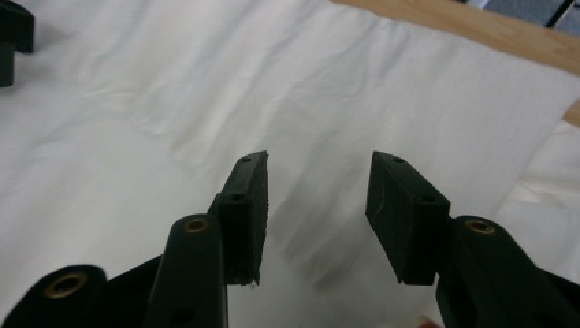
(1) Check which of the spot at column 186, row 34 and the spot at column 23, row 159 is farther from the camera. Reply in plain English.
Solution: The more distant is the spot at column 186, row 34.
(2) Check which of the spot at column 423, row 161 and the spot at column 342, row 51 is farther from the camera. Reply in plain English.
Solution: The more distant is the spot at column 342, row 51.
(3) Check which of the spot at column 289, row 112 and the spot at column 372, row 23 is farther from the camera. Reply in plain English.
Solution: The more distant is the spot at column 372, row 23.
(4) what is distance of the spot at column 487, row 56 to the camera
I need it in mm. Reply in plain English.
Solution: It's roughly 234 millimeters from the lens.
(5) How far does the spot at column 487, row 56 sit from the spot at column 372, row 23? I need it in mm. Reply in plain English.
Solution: Estimated: 97 millimeters.
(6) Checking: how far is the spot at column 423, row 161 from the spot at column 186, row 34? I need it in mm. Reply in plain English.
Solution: 222 millimeters
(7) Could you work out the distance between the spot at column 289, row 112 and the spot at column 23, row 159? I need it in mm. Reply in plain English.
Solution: Roughly 179 millimeters in a straight line.
